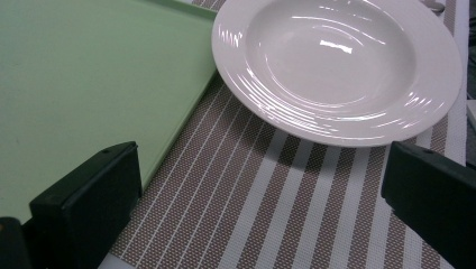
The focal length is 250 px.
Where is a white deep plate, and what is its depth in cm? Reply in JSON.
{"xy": [341, 67], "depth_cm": 23.6}
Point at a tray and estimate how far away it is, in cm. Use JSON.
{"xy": [108, 70], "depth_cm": 24.3}
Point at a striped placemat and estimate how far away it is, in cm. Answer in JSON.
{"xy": [262, 200], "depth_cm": 18.3}
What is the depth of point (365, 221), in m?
0.177
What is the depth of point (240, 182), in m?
0.189
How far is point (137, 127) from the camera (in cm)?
21.4
